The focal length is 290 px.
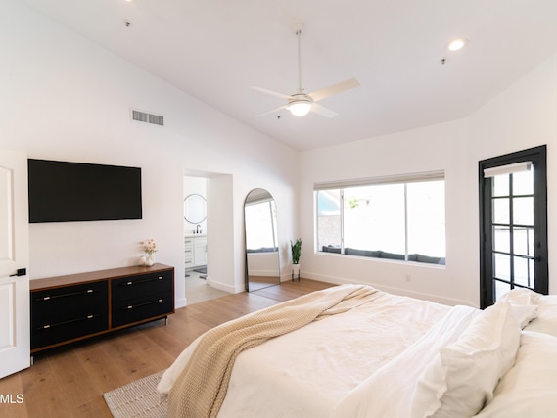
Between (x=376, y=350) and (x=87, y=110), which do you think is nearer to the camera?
(x=376, y=350)

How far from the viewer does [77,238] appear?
3469 mm

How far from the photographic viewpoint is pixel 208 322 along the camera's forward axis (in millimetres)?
3856

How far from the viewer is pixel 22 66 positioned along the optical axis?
3123 millimetres

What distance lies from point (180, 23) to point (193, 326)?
356 centimetres

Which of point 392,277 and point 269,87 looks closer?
point 269,87

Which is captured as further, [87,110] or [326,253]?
[326,253]

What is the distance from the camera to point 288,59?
3428 mm

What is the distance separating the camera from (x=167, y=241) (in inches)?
169

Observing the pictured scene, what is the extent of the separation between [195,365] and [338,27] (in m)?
3.12

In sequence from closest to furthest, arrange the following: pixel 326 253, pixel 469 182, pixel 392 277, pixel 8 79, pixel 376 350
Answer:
pixel 376 350 → pixel 8 79 → pixel 469 182 → pixel 392 277 → pixel 326 253

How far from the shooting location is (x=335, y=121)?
4.87 metres

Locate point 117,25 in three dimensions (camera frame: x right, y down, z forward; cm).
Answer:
(-185, -210, 329)

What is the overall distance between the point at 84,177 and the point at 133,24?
1838 millimetres

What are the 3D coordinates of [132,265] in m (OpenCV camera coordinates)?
(-1.99, 0.77, 3.90)

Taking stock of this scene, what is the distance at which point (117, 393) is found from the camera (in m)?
2.33

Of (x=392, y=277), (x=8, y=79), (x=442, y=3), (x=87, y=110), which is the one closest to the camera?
(x=442, y=3)

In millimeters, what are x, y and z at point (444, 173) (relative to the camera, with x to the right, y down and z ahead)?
(2512, -533, 4551)

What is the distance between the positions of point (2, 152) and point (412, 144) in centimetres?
520

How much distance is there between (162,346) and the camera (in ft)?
10.4

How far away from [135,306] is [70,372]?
917 millimetres

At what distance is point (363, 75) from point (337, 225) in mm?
3158

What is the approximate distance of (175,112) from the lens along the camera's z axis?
174 inches
